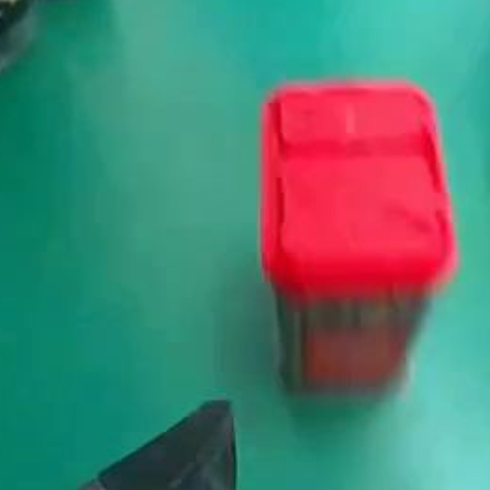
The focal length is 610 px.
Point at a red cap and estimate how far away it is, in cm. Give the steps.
Position in the image: (356, 195)
Edges: (264, 189), (446, 189)
Span in the image = 446 - 264 = 182 px
Real span ≈ 4.1 cm
Depth = focal length · real span / span in the image = 610 · 4.1 / 182 = 13.7 cm
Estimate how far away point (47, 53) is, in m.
0.283
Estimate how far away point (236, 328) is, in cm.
22.0
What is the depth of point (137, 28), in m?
0.293
